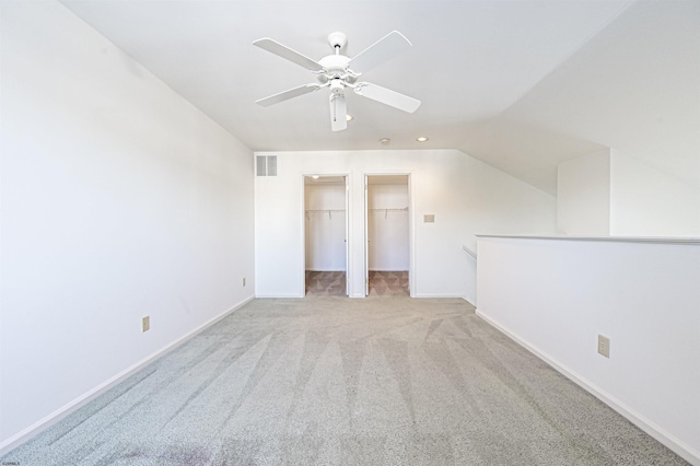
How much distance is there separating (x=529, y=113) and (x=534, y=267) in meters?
1.53

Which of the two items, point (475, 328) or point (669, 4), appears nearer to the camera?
point (669, 4)

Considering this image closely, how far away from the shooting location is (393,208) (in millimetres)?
6758

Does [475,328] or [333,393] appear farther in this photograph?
[475,328]

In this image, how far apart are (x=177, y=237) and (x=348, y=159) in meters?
2.68

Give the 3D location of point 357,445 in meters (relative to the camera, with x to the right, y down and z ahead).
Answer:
(0.04, 1.07, 1.35)

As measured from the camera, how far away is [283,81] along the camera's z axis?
223 centimetres

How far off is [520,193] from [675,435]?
11.6 ft

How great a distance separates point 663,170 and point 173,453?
411 cm

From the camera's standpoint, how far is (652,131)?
207 cm

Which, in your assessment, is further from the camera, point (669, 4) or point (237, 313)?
point (237, 313)

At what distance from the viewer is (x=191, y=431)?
4.76ft

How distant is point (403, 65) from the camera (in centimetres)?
203

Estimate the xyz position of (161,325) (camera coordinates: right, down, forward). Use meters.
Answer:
(-1.62, 0.79, 2.30)

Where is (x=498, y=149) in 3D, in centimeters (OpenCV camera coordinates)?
(200, -113, 361)

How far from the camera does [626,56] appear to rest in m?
1.68

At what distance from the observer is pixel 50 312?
4.88ft

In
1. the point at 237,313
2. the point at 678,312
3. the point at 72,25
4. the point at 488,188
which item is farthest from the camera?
the point at 488,188

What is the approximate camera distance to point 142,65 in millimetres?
2066

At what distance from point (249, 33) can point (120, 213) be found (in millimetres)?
1529

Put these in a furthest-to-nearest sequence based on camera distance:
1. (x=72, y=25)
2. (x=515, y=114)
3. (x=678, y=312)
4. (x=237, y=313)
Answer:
(x=237, y=313) > (x=515, y=114) > (x=72, y=25) > (x=678, y=312)

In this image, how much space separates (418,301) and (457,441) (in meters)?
2.69

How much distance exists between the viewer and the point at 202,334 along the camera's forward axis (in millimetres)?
2785
